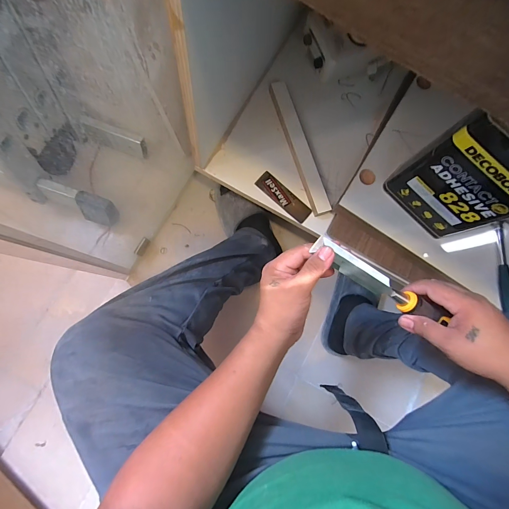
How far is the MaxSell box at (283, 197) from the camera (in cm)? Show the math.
Edges: (260, 177), (307, 218)
Real size ~ 13.7 cm
Size in the image = sqrt((307 - 260)**2 + (218 - 177)**2) = 62 px
Focal length ~ 290 px
Distance from the camera = focal length * real size / size in the image = 290 * 13.7 / 62 = 64.1 cm
